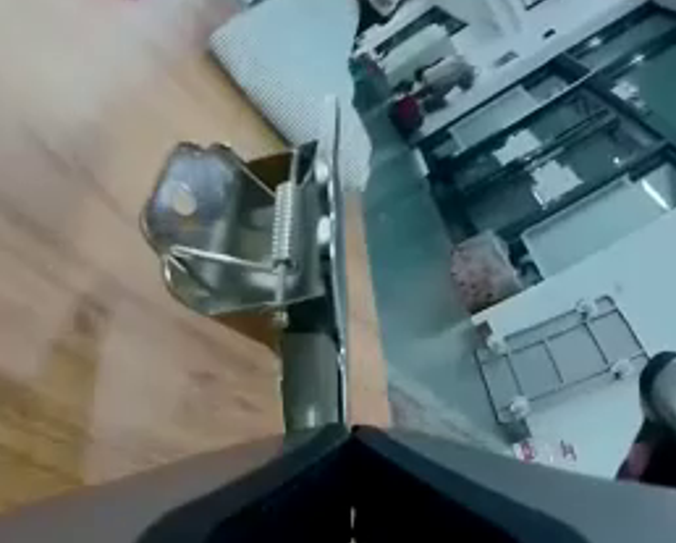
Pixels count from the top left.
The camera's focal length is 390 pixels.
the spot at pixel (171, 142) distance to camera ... 29.1cm
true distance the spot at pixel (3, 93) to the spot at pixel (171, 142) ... 13.2cm
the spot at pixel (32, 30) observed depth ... 20.4cm
